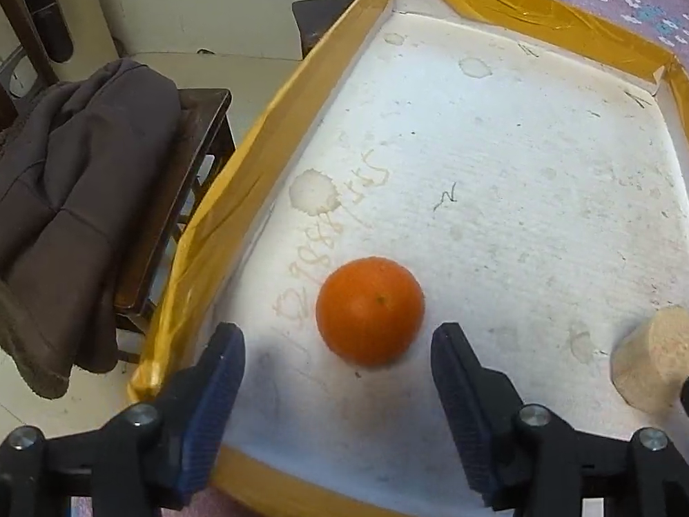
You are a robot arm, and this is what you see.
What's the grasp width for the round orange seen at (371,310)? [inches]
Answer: 1.3 in
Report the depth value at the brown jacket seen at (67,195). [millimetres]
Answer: 476 mm
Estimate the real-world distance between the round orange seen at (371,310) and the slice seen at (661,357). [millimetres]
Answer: 106 mm
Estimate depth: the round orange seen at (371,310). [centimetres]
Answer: 12.2 cm
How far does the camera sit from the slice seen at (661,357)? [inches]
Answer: 4.3 in
